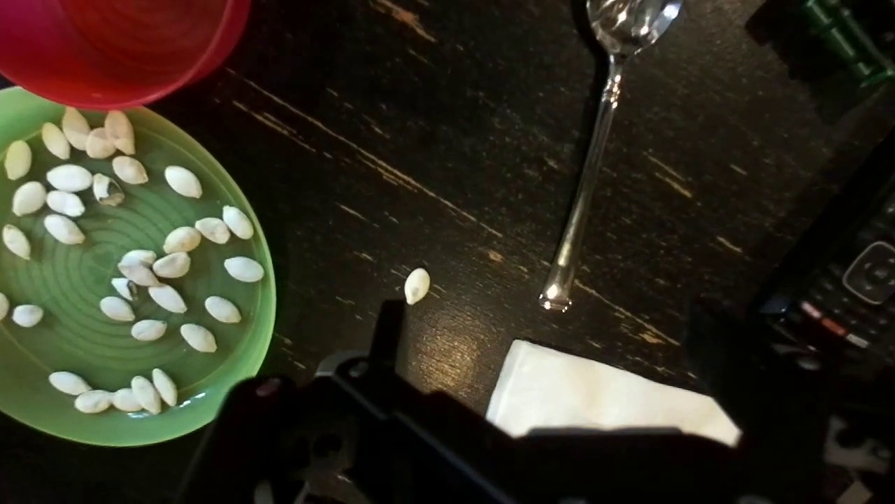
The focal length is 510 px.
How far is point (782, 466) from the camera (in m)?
0.077
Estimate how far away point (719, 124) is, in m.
0.247
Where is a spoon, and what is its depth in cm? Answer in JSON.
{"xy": [593, 158], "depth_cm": 24.8}
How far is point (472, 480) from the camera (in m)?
0.078
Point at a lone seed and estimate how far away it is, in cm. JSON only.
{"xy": [418, 285], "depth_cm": 27.1}
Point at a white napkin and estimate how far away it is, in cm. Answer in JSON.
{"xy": [602, 399], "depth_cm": 28.4}
